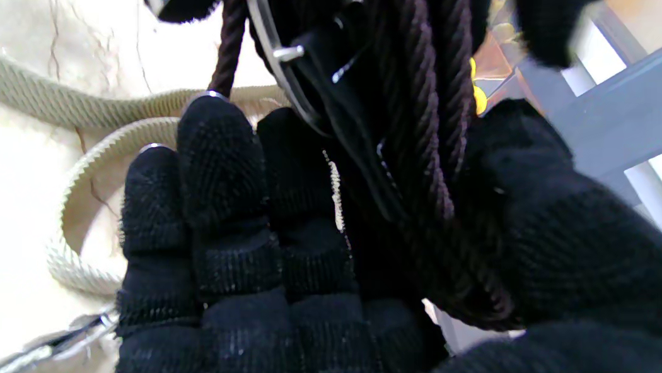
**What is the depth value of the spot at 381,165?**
Approximately 3.4 in

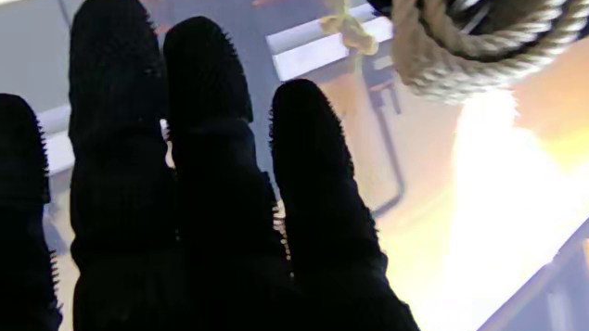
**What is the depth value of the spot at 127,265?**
Approximately 3.4 in

